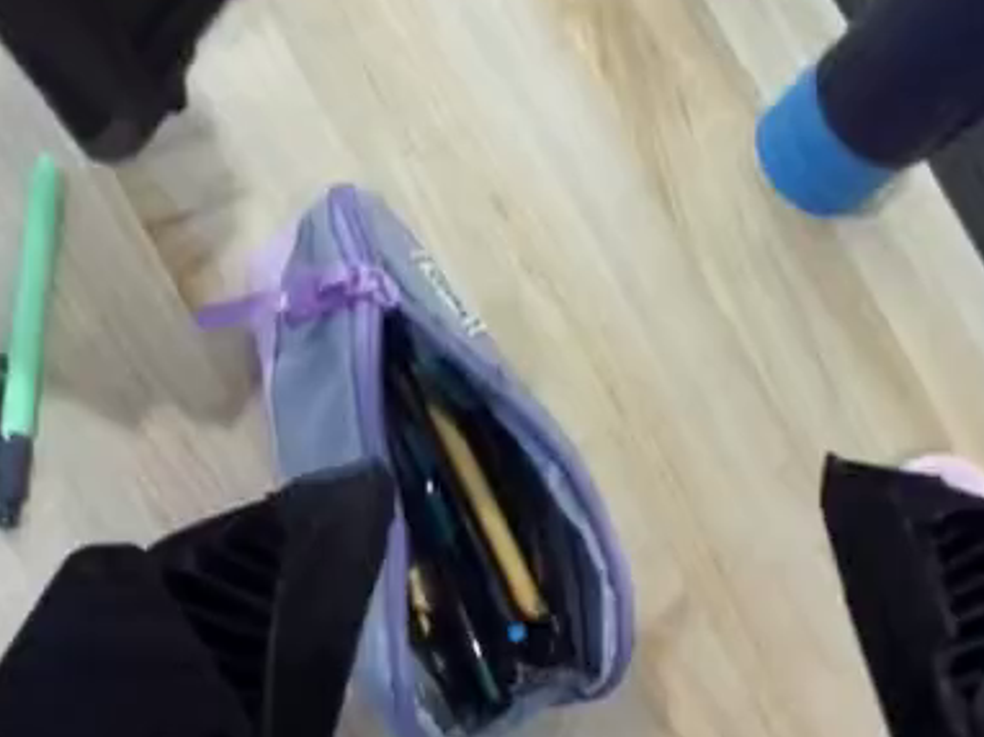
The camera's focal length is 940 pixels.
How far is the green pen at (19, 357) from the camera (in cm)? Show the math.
True span ≈ 14.5 cm
Edges: (0, 526), (43, 155)
Span in the image = √((43 − 0)² + (526 − 155)²) = 373 px
Distance from the camera = focal length × true span / span in the image = 940 × 14.5 / 373 = 36.5 cm
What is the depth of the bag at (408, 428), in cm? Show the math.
True span ≈ 20.2 cm
Edges: (313, 208), (532, 714)
Span in the image = √((532 − 313)² + (714 − 208)²) = 551 px
Distance from the camera = focal length × true span / span in the image = 940 × 20.2 / 551 = 34.5 cm
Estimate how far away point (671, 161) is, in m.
0.487
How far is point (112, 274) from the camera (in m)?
0.373
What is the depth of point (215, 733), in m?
0.111
